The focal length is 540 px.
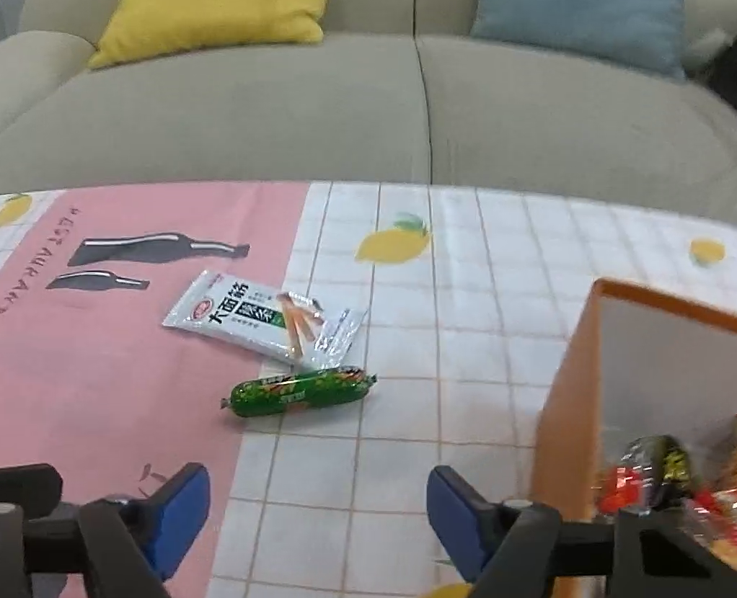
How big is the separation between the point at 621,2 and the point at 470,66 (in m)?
0.405

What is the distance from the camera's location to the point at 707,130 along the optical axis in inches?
27.54

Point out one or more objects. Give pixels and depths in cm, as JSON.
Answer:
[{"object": "tablecloth", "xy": [474, 266], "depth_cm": 44.8}]

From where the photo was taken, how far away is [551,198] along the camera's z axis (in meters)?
0.538

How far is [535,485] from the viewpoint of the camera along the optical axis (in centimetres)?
27.8

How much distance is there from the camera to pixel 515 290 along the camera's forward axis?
426mm

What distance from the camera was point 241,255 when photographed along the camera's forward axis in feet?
1.481

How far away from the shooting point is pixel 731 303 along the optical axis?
430mm

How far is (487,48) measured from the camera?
906 millimetres

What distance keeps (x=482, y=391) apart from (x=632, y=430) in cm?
10.5

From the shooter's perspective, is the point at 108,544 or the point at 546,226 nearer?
the point at 108,544

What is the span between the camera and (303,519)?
0.278 m

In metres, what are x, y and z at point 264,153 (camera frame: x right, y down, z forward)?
(-0.118, -0.169, 0.602)

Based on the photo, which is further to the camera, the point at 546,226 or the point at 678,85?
the point at 678,85

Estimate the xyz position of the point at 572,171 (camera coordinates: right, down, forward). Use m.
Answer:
(0.237, -0.150, 0.584)

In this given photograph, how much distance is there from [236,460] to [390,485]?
9.3 centimetres

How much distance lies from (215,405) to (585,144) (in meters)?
0.547

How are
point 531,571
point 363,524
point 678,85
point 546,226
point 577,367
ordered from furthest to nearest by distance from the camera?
point 678,85
point 546,226
point 363,524
point 577,367
point 531,571
